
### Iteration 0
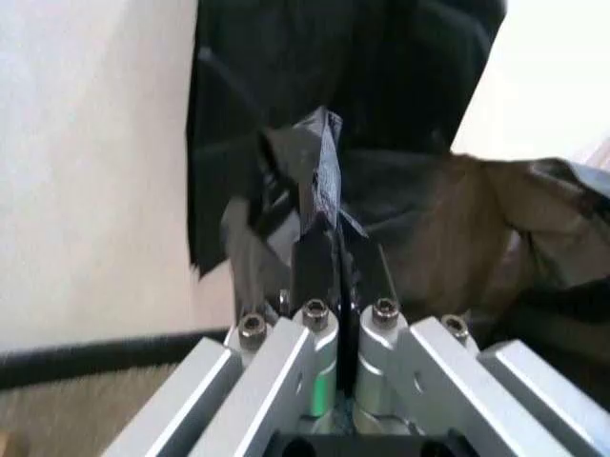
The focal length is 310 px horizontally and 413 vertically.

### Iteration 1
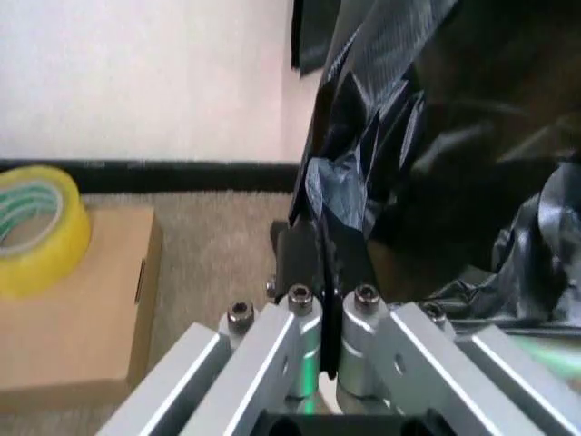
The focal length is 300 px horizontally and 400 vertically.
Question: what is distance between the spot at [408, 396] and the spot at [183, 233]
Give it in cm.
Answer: ~44.7 cm

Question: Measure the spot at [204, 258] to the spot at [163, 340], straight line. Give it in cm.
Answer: ~10.8 cm

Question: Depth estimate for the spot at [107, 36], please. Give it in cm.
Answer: ~35.6 cm

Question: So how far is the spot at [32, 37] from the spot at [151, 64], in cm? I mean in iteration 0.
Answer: ~8.5 cm

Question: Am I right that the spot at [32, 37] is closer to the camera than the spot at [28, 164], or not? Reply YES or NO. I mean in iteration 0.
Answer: YES

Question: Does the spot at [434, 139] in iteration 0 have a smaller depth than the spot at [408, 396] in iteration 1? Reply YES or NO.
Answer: NO

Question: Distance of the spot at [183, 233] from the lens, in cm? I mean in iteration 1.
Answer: ~47.1 cm

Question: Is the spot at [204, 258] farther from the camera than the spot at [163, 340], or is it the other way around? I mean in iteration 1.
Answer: The spot at [204, 258]

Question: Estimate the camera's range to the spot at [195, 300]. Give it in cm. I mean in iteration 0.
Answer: ~43.5 cm

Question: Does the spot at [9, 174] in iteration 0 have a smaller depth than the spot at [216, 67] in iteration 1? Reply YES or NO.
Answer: YES

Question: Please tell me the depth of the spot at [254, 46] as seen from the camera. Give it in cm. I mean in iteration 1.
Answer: ~39.2 cm

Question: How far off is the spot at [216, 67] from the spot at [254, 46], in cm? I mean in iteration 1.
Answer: ~5.7 cm

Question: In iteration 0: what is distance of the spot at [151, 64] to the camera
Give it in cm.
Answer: ~27.4 cm

